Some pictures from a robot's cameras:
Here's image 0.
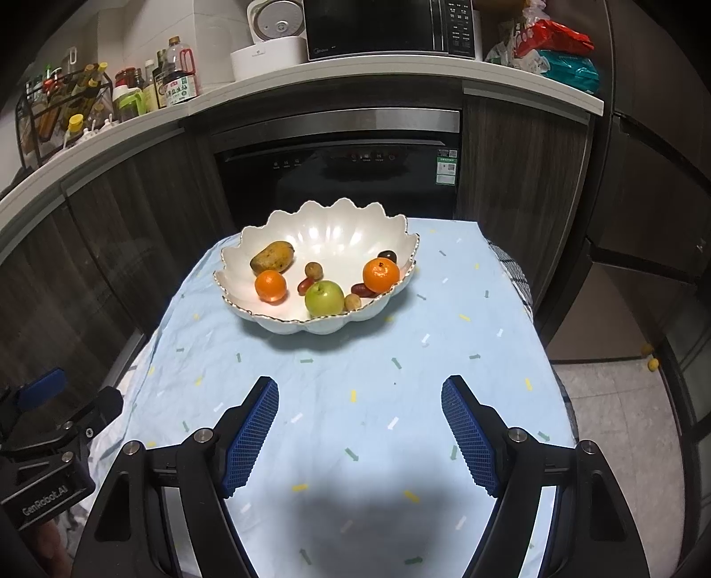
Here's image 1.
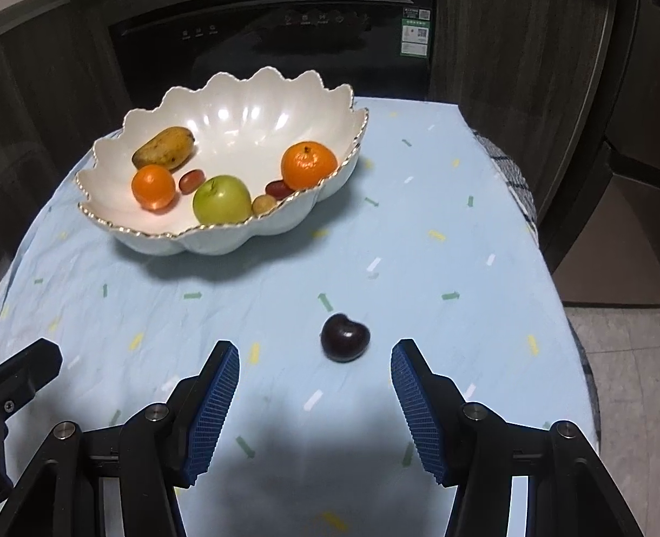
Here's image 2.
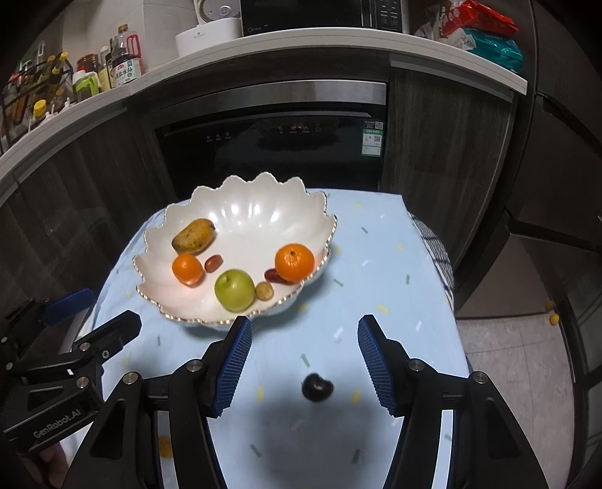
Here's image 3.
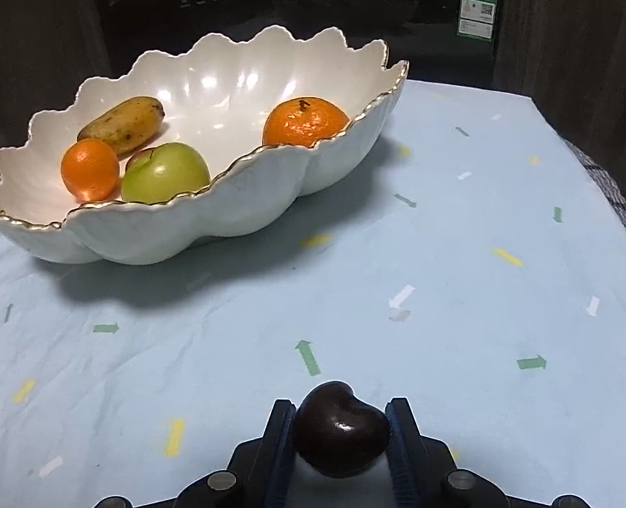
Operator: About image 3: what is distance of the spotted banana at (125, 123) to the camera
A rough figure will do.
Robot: That's 256 millimeters.
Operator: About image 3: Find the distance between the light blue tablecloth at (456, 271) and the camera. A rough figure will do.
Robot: 166 millimeters or so.
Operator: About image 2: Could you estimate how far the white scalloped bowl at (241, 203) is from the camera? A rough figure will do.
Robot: 387 millimeters from the camera.
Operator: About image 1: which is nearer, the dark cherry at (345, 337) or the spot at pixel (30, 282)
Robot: the dark cherry at (345, 337)
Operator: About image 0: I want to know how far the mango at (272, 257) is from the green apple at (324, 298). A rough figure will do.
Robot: Just about 136 millimeters.
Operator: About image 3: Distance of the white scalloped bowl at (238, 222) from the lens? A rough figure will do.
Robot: Roughly 151 millimeters.
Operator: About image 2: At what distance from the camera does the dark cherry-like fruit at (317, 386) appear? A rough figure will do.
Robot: It's 191 millimeters away.
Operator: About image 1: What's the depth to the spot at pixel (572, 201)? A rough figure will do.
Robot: Roughly 558 millimeters.
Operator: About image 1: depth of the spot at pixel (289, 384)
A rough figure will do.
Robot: Approximately 197 millimeters.
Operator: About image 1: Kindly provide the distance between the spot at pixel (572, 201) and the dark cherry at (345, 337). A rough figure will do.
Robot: Close to 644 millimeters.
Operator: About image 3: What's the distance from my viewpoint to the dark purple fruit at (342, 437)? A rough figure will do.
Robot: Close to 98 millimeters.
